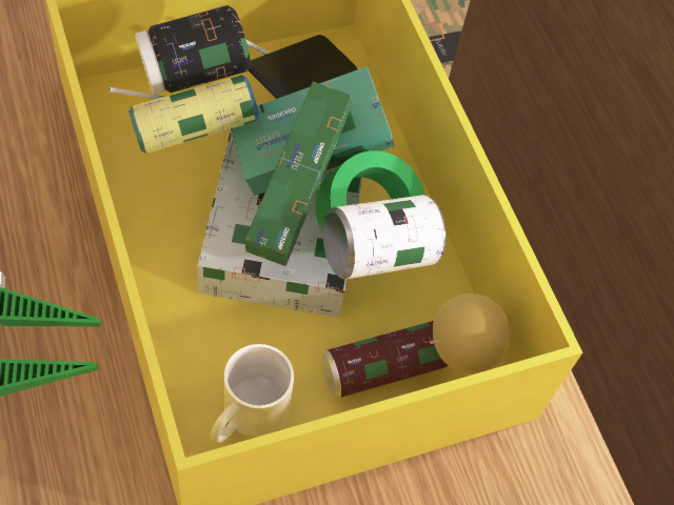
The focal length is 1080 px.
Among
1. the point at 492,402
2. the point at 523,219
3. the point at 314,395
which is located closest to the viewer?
the point at 492,402

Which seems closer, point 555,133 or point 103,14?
point 103,14

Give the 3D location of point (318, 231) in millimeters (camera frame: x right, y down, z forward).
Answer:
(-21, -23, 1203)

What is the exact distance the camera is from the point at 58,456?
1116 mm

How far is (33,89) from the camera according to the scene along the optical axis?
4.431ft

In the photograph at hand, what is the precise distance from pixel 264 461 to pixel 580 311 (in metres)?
1.080

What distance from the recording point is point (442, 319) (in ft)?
3.645

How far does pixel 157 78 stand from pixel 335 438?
1.475ft

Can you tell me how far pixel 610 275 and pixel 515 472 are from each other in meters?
0.738

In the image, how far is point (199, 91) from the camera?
1.167m

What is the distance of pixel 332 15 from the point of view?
1.420 metres

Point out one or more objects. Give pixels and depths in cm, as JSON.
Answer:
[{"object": "mug", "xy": [255, 386], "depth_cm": 116.8}, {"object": "box", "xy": [298, 174], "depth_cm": 111.9}, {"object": "can", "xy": [383, 236], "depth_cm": 107.6}]

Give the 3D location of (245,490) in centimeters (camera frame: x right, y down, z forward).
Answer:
(-8.9, 23.4, 105.9)

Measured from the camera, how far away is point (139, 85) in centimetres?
136.5

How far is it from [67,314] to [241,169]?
30.5cm

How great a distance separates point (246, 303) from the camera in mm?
1223

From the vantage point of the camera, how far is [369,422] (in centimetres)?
100.6

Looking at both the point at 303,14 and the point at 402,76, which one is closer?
the point at 402,76
